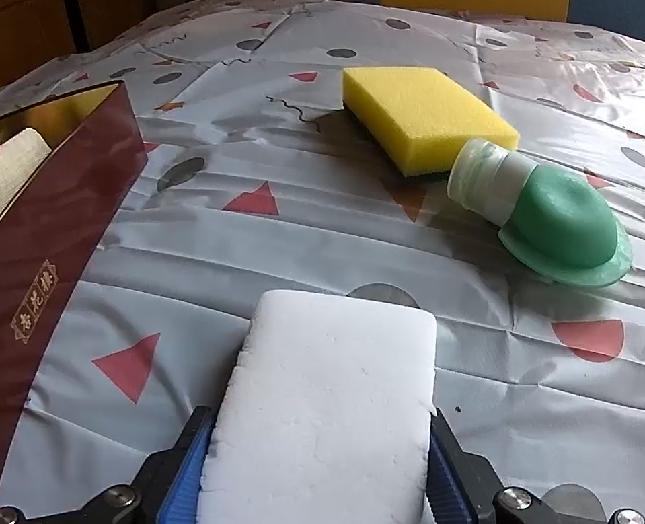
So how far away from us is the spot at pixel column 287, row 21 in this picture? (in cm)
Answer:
45.6
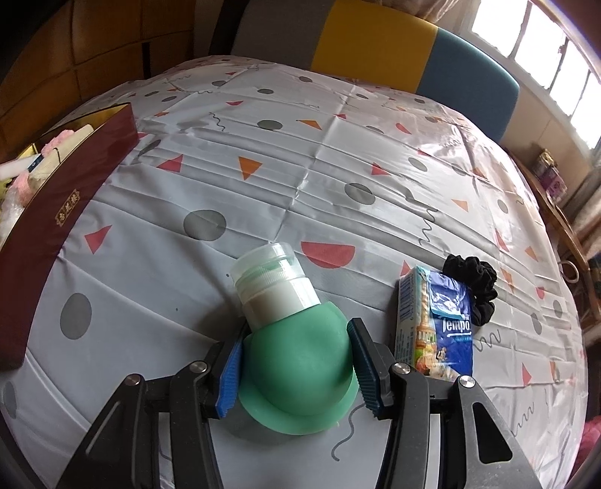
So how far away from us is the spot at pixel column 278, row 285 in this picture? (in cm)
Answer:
10.0
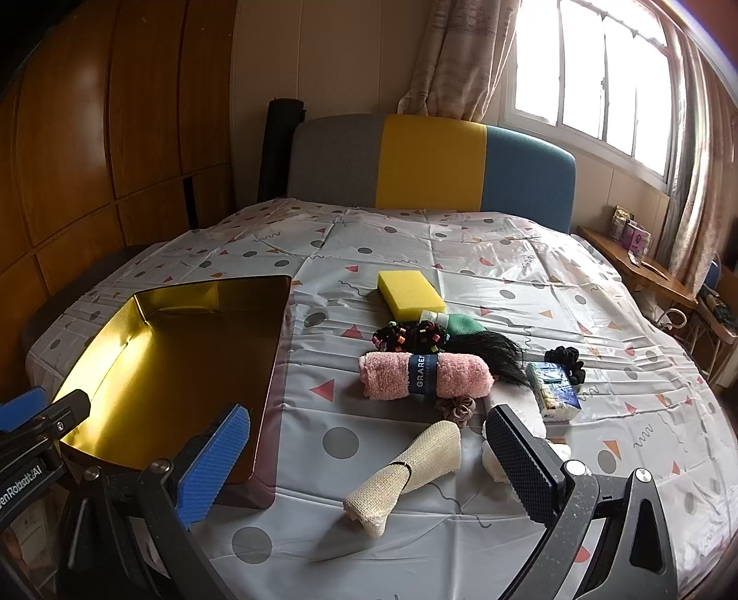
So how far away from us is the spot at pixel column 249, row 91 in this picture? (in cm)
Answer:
101.7
